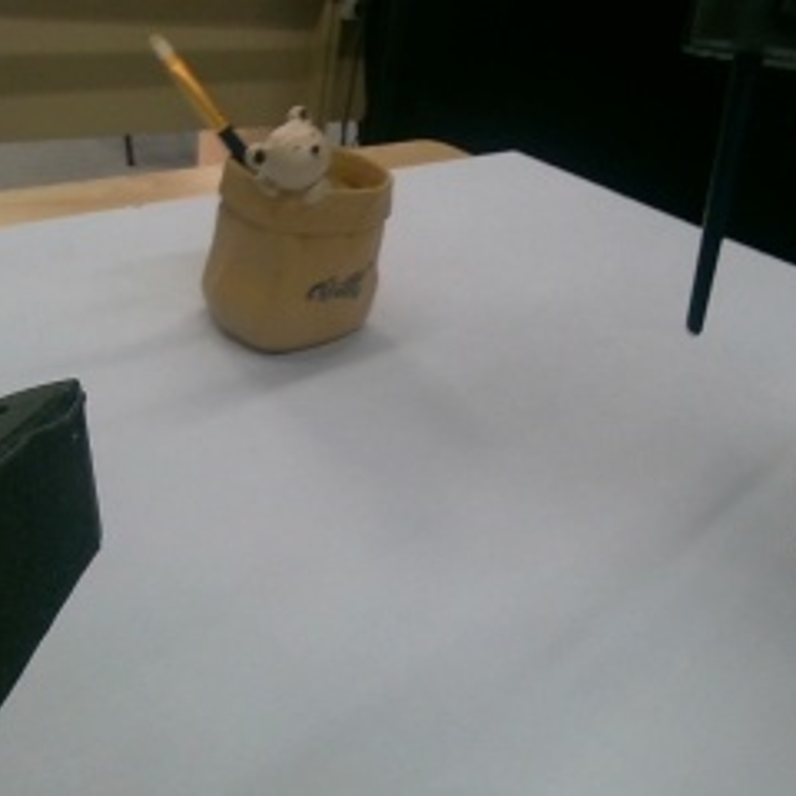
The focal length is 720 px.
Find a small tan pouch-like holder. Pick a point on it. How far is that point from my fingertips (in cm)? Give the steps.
Where the fingertips would meet: pixel (438, 410), depth ≈ 11.2 cm
Small tan pouch-like holder: pixel (293, 253), depth ≈ 30.7 cm
Ahead = object depth - fingertip depth = 30.7 - 11.2 = 19.5 cm
Right of the fingertips ≈ -4.4 cm
Down from the fingertips ≈ -6.4 cm
Total distance = sqrt(ahead^2 + right^2 + down^2) = sqrt(19.5^2 + (-4.4)^2 + (-6.4)^2) = 21.0 cm
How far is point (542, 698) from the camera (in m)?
0.21
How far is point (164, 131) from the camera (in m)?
1.70
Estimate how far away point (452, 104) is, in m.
1.37
